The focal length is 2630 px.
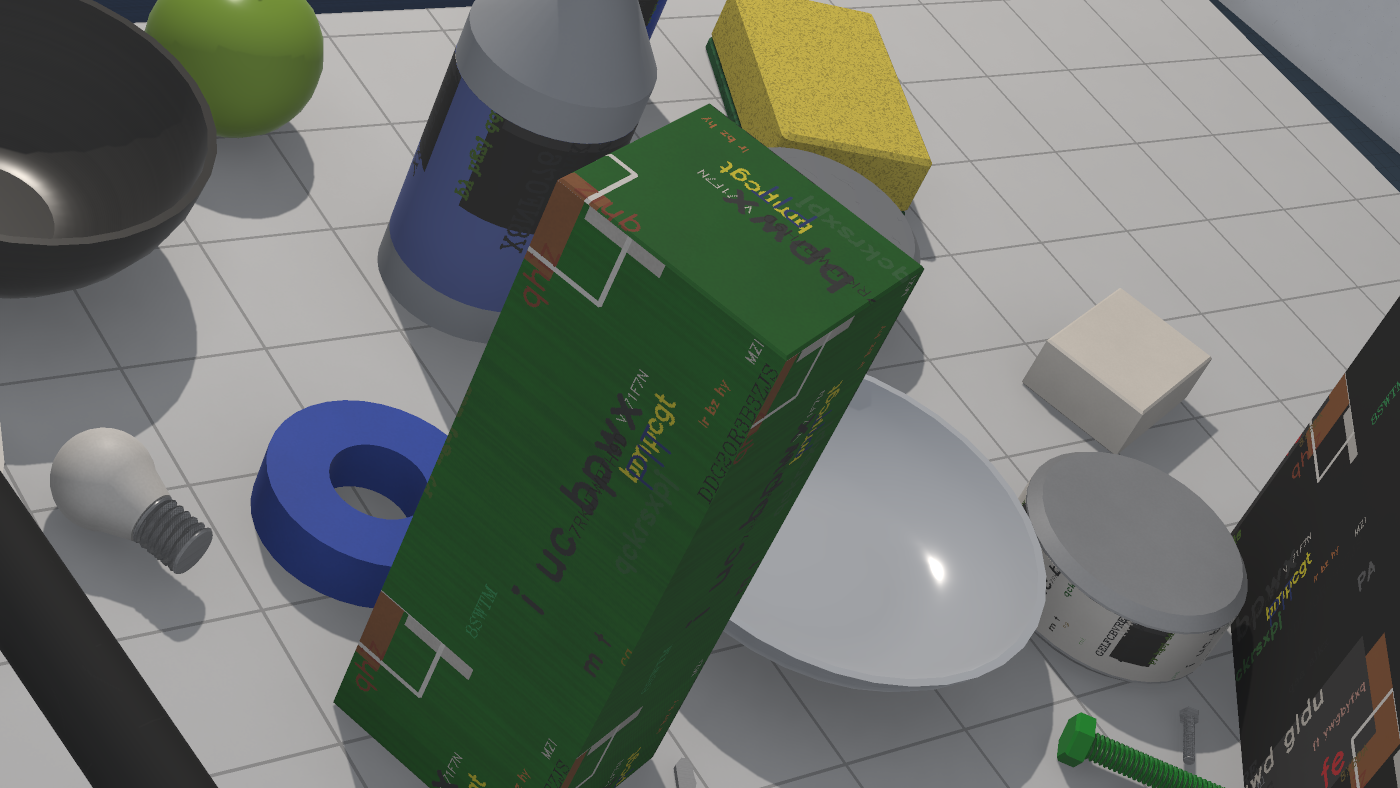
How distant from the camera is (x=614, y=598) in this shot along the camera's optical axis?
684mm

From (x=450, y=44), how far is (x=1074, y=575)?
337 millimetres

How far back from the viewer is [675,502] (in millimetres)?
660

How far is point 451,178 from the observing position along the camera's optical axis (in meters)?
0.873

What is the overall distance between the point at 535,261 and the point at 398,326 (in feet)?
0.823

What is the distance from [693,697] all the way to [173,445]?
0.180 metres

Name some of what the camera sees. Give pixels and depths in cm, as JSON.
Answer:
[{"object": "can", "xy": [1131, 567], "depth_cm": 89.3}]

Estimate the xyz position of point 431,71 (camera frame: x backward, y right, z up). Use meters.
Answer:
(-1.018, -0.104, 0.125)

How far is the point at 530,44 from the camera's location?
841mm

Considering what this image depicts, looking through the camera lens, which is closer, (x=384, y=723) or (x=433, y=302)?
(x=384, y=723)

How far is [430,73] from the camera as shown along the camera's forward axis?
40.02 inches

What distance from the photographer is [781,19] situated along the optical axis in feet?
3.535

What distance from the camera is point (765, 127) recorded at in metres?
1.033

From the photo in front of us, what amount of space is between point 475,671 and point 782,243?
156 mm

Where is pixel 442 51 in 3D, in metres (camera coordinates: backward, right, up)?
(-1.031, -0.101, 0.134)

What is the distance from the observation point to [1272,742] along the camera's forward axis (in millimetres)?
876

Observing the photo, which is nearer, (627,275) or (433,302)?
(627,275)

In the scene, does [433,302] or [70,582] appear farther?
[433,302]
